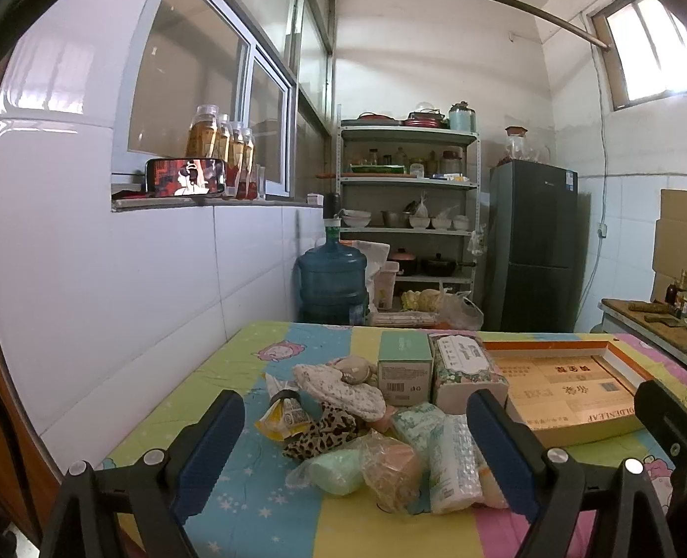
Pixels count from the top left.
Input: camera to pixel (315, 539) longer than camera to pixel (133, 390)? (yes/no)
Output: No
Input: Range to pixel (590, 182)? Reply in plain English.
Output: Looks like 65.0 in.
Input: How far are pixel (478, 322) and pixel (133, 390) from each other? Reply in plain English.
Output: I'd say 46.6 in.
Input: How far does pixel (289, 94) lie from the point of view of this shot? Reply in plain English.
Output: Approximately 47.4 in.
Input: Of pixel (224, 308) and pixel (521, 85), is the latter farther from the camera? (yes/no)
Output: Yes
